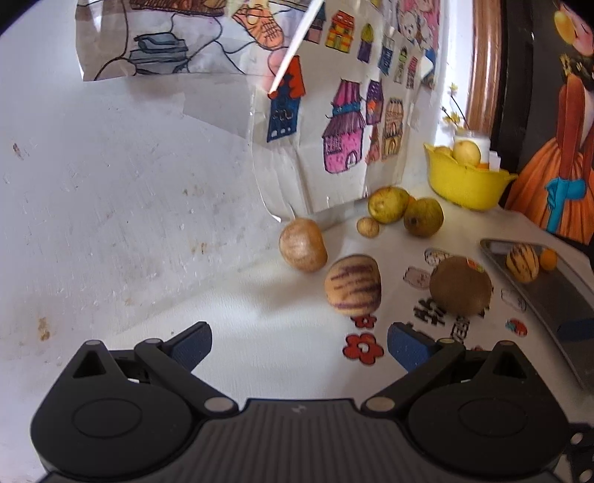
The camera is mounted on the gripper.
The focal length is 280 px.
To correct an aim that landed on the striped fruit near column 353, row 282 when the kiwi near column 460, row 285 was the target, which way in the image should it move, left or right?
right
Project the centers of the striped fruit near column 353, row 282 and the kiwi onto the image's horizontal axis. Which end of the resulting interval, right or left, comes from the kiwi?
right
Scanning the photo from its left edge to its right, does the centre come before or after the yellow bowl near column 473, row 188?
before
